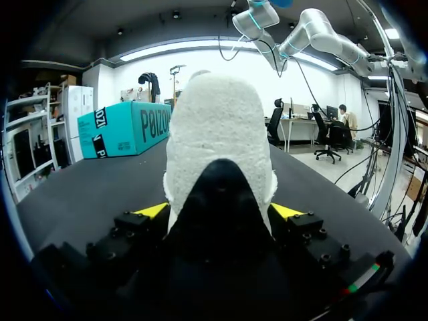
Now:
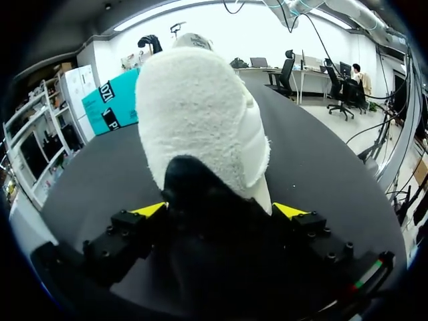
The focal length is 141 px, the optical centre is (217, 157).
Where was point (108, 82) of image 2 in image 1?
[104, 109]
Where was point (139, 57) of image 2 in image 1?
[137, 94]
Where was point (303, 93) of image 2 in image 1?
[291, 141]
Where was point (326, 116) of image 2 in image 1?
[314, 161]
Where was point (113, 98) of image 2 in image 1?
[105, 126]
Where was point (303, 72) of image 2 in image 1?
[291, 121]
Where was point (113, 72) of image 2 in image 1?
[111, 102]
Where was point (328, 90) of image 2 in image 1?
[315, 136]
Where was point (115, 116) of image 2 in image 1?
[104, 145]
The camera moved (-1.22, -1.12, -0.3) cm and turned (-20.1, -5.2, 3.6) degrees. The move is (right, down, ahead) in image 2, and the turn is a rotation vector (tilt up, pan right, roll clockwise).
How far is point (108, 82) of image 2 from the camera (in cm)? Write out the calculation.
Same point in image 1: (104, 109)
Lens distortion: too large to triangulate
Depth ≈ 27.3 cm
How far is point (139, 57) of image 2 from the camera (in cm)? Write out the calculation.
Same point in image 1: (137, 94)
Lens distortion: too large to triangulate
Depth ≈ 232.4 cm
